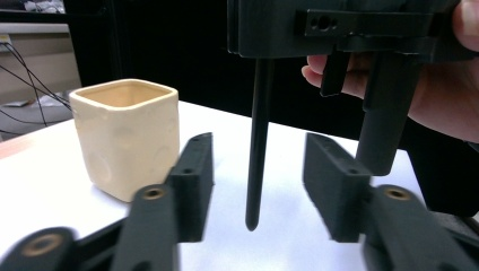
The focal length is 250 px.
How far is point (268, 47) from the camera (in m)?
0.102
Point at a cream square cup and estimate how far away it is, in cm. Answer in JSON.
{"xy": [125, 110], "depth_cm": 20.8}
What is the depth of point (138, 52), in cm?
122.5
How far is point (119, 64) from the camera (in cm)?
122.1
